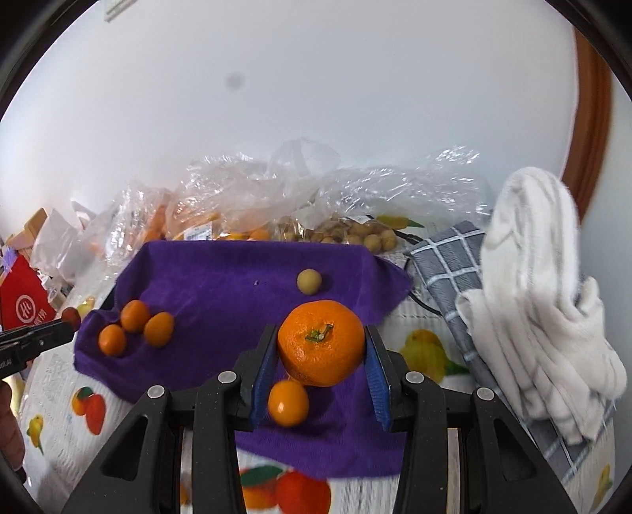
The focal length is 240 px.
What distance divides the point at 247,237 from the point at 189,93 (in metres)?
0.255

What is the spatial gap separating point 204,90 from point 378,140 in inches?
10.72

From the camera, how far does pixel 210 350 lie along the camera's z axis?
0.216 metres

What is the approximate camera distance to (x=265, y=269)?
0.287 meters

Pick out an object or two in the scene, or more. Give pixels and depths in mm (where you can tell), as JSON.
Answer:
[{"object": "white towel", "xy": [545, 301]}, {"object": "kumquat", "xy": [288, 402], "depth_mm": 157}, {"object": "large mandarin", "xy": [321, 342], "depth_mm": 98}, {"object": "grey checked cloth", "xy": [446, 257], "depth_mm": 240}, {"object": "red box", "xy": [24, 308]}]

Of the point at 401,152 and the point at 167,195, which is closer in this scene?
the point at 401,152

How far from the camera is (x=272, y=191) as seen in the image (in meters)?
0.302

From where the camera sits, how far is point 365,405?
147 mm

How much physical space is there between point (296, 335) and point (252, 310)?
0.539 ft

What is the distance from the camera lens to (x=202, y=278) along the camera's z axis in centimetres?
29.0

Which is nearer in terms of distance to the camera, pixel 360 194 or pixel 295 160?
pixel 360 194

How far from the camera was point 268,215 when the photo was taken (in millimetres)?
305

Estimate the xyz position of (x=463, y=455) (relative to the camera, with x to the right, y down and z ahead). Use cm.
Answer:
(4.6, 5.9, 5.0)

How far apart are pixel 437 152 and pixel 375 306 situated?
205 millimetres

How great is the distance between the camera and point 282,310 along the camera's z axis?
9.88 inches

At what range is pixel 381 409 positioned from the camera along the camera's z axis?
7.2 centimetres

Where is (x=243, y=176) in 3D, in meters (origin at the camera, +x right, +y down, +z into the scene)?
(-0.105, -0.125, 0.305)

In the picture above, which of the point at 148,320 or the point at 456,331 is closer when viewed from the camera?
the point at 456,331
